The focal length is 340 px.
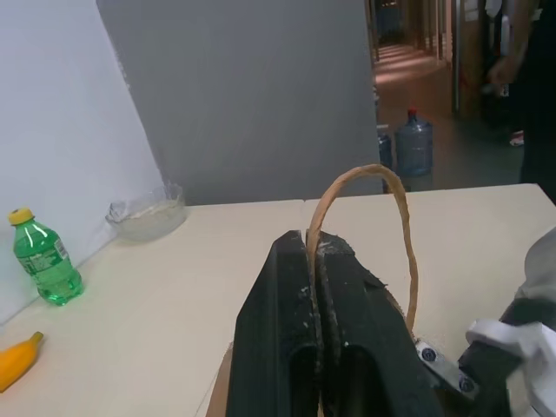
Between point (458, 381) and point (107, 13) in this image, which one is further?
point (107, 13)

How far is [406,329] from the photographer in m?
0.061

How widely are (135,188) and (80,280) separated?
28.4 centimetres

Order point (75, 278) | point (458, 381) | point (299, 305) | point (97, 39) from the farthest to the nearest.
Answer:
point (97, 39), point (75, 278), point (458, 381), point (299, 305)

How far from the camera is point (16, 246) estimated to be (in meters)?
0.494

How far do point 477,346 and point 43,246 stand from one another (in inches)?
21.94

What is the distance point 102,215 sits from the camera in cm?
70.6

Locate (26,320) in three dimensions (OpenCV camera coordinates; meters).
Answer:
(-0.386, 0.172, 0.522)

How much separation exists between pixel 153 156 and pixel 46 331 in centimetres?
48.3

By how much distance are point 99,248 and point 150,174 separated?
0.764 ft

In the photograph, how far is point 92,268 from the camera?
2.063ft

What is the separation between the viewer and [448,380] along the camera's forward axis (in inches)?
6.49

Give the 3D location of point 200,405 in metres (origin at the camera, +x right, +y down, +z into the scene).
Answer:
(-0.073, 0.185, 0.321)

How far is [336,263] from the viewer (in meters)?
0.074

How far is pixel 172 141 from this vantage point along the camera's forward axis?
0.829 metres

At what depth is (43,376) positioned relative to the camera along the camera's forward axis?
1.316 feet

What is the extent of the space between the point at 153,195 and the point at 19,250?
0.347 m

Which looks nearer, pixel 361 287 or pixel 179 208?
pixel 361 287

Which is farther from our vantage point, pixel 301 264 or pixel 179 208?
pixel 179 208

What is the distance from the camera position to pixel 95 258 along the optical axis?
0.661 meters

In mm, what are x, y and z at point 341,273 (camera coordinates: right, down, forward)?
(13, 13, 71)

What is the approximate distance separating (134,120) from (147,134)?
4.5 centimetres

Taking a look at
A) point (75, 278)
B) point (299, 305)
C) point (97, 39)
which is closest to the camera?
point (299, 305)
